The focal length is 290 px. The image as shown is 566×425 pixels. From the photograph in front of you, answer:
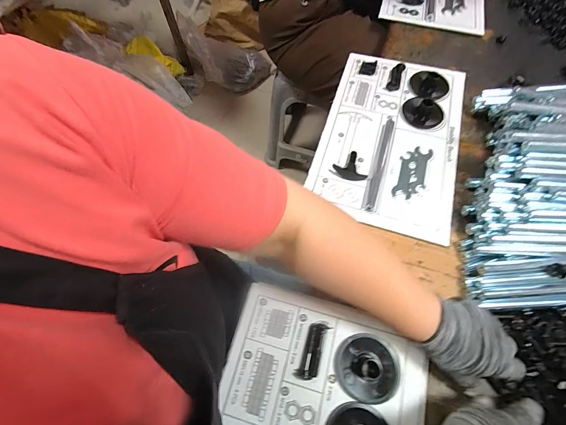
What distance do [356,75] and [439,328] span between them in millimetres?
484

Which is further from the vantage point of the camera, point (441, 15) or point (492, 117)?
point (441, 15)

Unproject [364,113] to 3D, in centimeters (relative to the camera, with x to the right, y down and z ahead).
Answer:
(15.0, -18.2, 52.6)

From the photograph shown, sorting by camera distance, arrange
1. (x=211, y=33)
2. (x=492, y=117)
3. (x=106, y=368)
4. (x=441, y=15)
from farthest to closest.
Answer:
(x=211, y=33) → (x=441, y=15) → (x=492, y=117) → (x=106, y=368)

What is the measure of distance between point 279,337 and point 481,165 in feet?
1.388

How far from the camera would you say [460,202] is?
45.0cm

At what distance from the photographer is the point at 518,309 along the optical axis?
1.175 feet

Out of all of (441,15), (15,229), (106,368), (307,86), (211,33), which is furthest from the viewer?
(211,33)

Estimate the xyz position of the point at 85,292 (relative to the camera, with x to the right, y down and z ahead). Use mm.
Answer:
(-110, 44, 159)

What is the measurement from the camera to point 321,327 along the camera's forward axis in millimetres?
354

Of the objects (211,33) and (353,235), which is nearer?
(353,235)

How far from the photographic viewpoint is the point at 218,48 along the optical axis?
164.6cm

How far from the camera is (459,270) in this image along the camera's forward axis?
1.309ft

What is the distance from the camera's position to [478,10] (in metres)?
0.676

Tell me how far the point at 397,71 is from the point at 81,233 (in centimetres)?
59.4

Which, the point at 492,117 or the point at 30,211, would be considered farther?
the point at 492,117

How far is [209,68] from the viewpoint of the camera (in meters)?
1.468

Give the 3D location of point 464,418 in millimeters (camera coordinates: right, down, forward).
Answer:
(168, 190, 266)

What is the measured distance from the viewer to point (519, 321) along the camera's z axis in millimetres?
353

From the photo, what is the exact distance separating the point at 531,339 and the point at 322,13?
30.41 inches

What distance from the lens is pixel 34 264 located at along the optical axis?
13.9 cm

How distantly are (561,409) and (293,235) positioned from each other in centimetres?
34.3

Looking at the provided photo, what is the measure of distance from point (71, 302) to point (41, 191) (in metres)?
0.061
